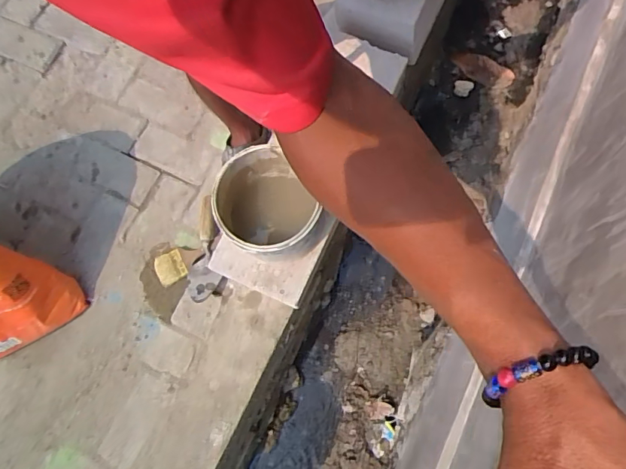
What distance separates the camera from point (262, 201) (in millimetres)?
854

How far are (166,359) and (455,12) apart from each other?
1.37 metres

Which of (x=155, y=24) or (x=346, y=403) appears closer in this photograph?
(x=155, y=24)

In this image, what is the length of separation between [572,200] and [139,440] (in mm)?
894

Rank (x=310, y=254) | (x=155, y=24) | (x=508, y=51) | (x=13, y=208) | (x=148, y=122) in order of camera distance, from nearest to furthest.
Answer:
(x=155, y=24) → (x=310, y=254) → (x=13, y=208) → (x=148, y=122) → (x=508, y=51)

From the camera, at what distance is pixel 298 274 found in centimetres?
88.7

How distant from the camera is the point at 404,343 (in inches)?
50.03

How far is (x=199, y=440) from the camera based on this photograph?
0.93m

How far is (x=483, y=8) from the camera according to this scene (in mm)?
1541

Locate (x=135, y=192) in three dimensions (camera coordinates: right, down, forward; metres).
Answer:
(-0.407, -0.098, 1.078)

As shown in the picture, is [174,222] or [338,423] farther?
[338,423]

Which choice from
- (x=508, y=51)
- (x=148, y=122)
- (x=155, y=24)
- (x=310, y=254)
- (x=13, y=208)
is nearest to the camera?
(x=155, y=24)

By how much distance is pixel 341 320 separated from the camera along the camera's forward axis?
1.31 metres

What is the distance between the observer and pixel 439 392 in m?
0.81

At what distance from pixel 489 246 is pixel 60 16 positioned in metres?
1.30

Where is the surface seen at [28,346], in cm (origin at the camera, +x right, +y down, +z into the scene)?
(-59.7, 23.5, 98.7)

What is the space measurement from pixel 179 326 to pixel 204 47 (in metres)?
0.85

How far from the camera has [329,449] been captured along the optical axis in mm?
1222

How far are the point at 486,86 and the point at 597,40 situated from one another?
0.63m

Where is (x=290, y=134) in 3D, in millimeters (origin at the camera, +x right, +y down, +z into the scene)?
(-15, -69, 321)

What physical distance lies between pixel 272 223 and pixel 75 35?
2.561ft

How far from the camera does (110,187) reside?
1.07m

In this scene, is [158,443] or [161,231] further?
[161,231]
